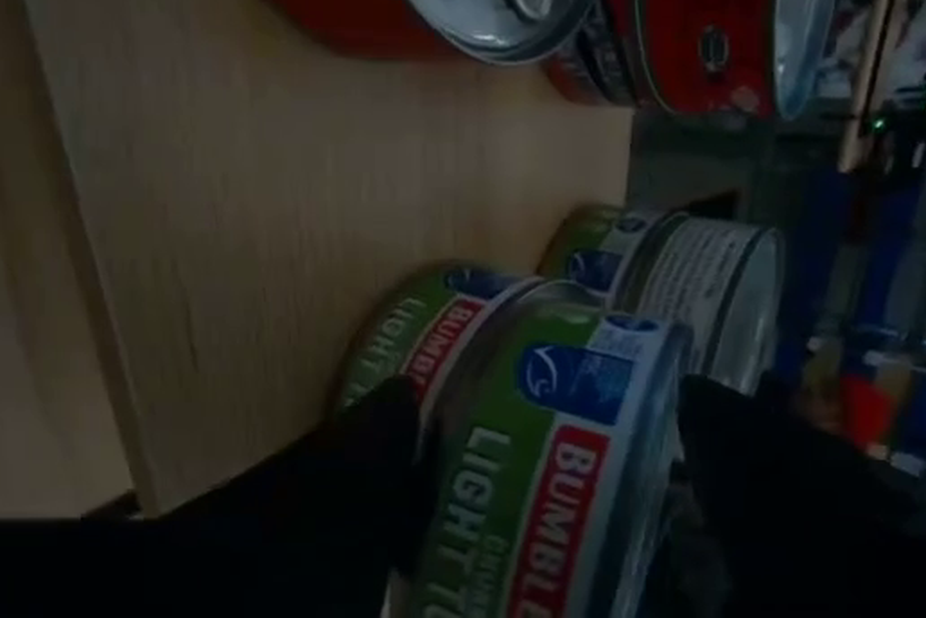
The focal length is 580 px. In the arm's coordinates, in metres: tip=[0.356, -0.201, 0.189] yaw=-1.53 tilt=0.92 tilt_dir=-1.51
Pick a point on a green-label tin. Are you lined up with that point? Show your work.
Green-label tin: pixel (551, 455)
Where the gripper would land if lowered straight down: (547, 396)
Offset right in the image ≈ -0.010 m
Offset up in the image ≈ -0.005 m
Image right, in the arm's axes = (cos(yaw), sin(yaw)) = (cos(-1.53), sin(-1.53)) = (0.041, -0.999)
Image up, in the arm's axes = (-sin(yaw), cos(yaw)) = (0.999, 0.041)
Move = offset right × image right + offset up × image up = -0.010 × (0.041, -0.999) + (-0.005) × (0.999, 0.041) = (-0.005, 0.010) m
New position = tip + move = (0.356, -0.201) + (-0.005, 0.010) = (0.351, -0.191) m
Length of the move = √((-0.005)² + 0.010²) = 0.011 m
Lined up (within 0.02 m)? 0.011 < 0.02, so yes
